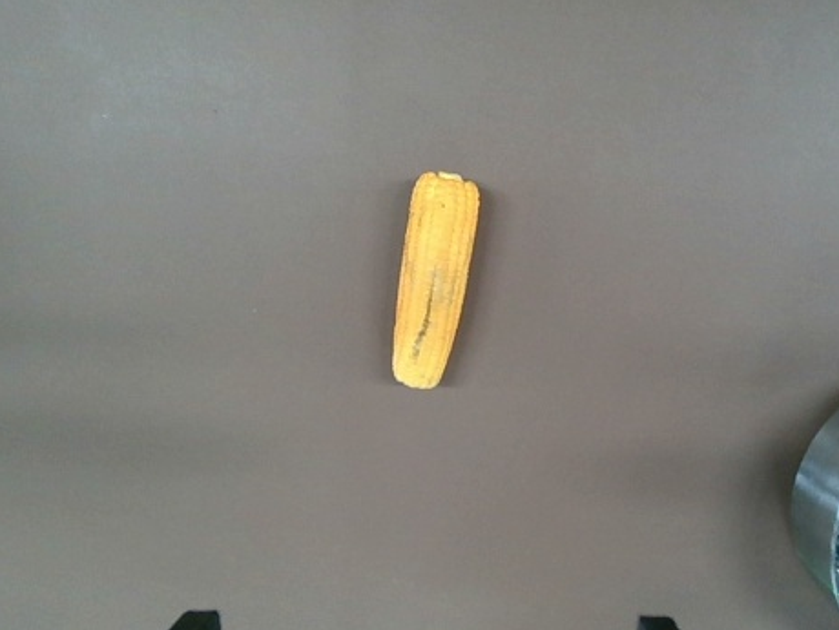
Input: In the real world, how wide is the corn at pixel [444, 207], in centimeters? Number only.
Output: 4.8
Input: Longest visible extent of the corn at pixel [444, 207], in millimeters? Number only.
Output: 155
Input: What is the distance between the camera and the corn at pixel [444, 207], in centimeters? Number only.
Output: 47.9
